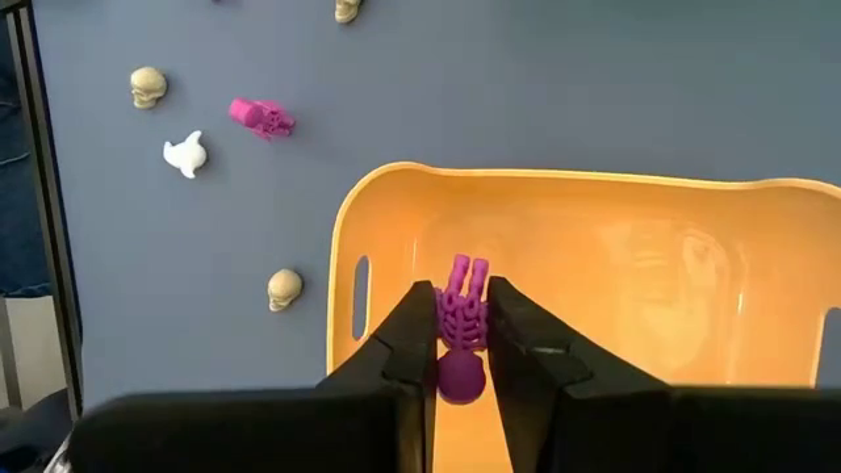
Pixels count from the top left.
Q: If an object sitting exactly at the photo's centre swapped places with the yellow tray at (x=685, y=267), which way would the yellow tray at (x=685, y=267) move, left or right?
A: left
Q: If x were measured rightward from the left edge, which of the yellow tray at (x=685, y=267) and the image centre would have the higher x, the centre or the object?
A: the object
